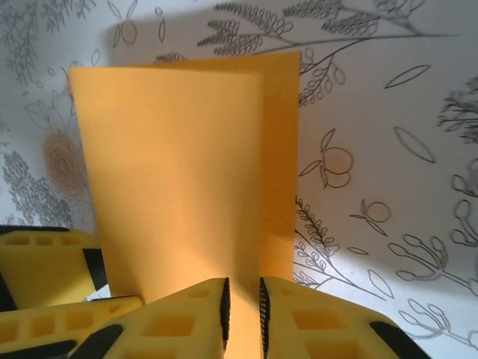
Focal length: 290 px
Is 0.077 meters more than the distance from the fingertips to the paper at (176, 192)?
Yes.
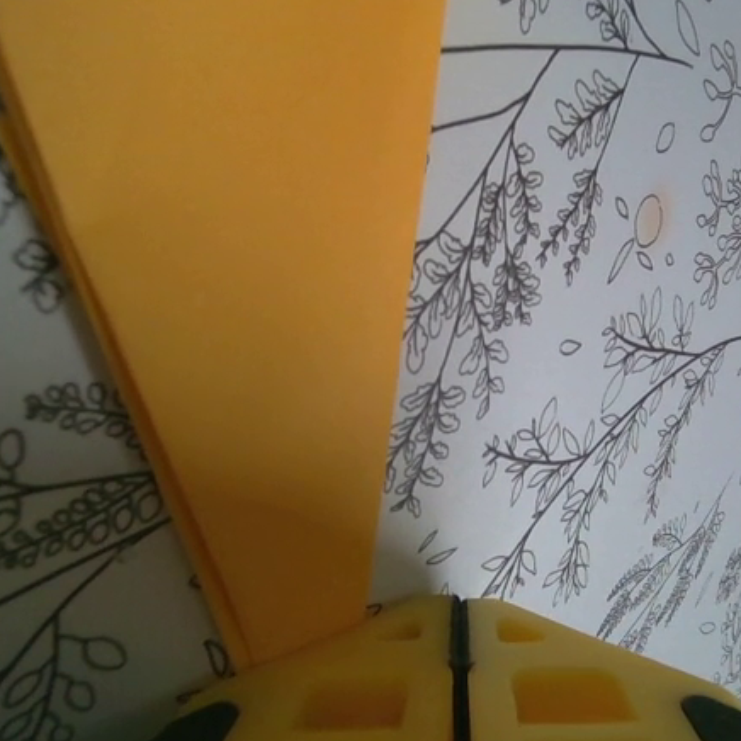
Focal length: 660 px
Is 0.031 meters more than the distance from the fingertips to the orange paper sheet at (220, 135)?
No.
